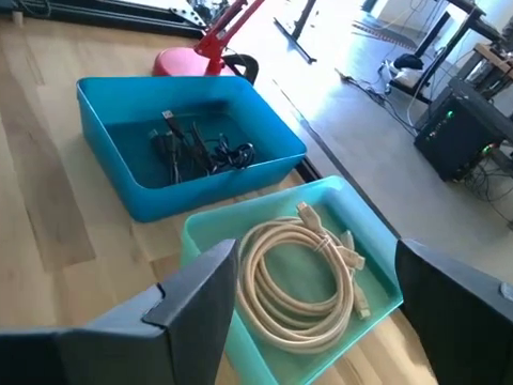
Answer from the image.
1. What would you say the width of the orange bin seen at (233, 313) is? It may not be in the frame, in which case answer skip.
skip
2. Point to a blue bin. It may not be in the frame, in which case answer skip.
(118, 160)
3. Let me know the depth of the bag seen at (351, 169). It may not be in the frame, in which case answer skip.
skip
